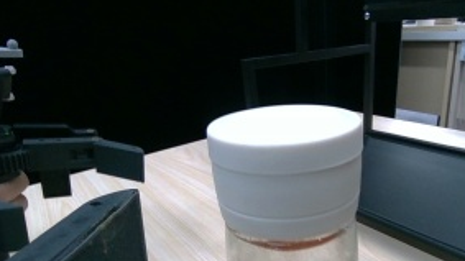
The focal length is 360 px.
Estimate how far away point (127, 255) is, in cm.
8.5
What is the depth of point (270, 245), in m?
0.13
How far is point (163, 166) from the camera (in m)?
0.50
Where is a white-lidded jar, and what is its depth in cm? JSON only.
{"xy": [285, 148], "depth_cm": 11.2}
